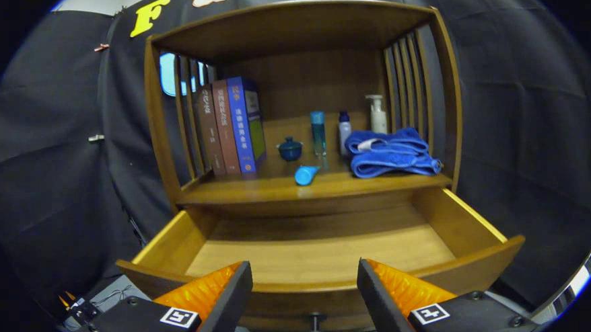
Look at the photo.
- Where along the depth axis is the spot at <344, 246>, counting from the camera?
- 377 mm.
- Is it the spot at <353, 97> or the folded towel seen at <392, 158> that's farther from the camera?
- The spot at <353, 97>.
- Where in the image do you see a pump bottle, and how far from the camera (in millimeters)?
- <379, 114>, 560 mm
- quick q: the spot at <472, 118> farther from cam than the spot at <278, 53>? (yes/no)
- Yes.
